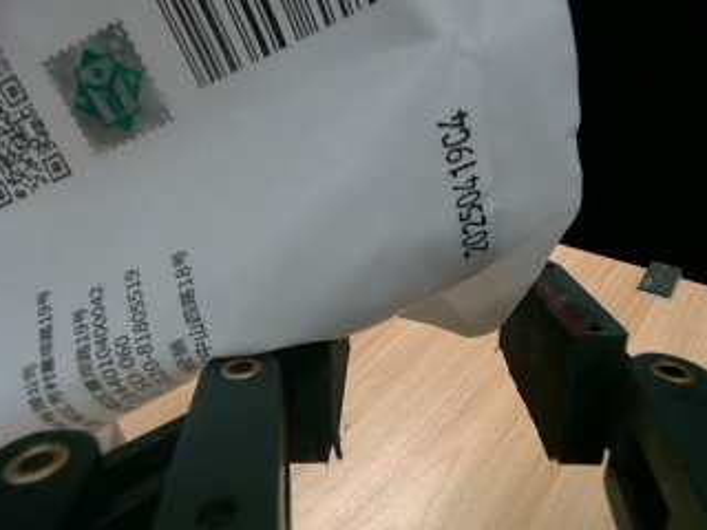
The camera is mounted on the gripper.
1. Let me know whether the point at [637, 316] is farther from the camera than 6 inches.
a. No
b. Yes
b
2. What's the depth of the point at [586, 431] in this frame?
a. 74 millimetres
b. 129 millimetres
a
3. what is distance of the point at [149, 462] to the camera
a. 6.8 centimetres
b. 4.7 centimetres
a
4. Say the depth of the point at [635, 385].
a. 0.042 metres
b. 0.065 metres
b
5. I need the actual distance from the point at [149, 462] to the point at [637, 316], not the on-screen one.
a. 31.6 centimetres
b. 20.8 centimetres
a
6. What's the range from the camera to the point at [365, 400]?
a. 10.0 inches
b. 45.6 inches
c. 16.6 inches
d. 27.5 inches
a
